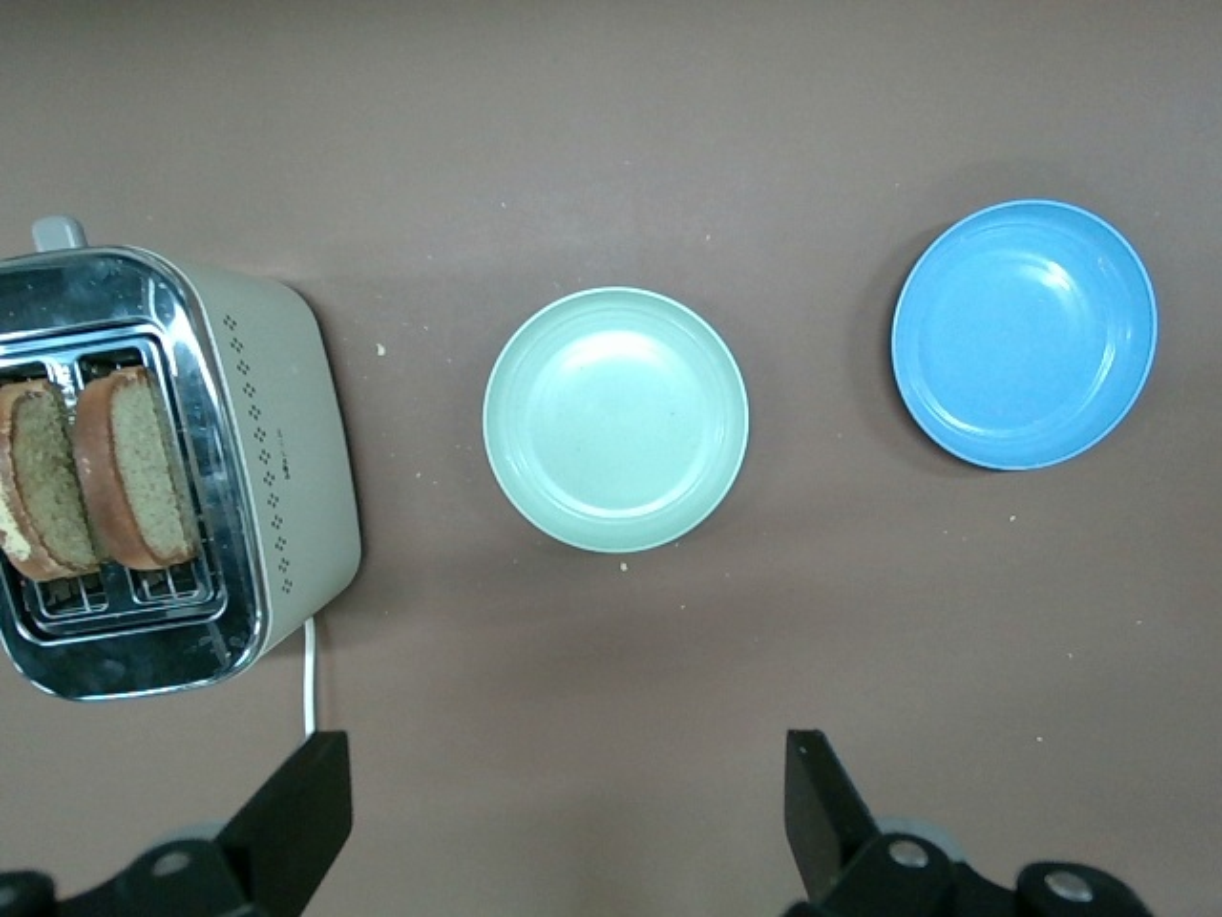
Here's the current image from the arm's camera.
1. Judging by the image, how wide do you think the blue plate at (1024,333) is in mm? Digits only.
197
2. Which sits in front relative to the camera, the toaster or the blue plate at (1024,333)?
toaster
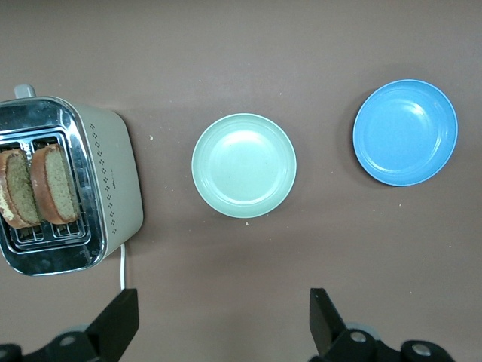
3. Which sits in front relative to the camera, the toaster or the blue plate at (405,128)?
toaster
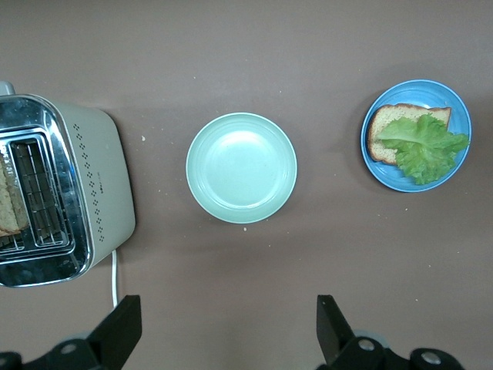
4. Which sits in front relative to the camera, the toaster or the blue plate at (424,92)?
toaster
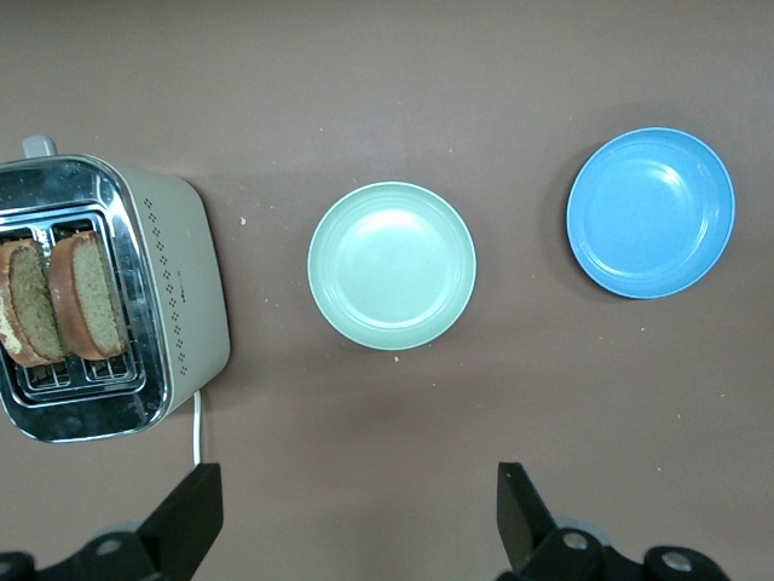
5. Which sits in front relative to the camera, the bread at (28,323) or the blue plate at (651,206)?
bread
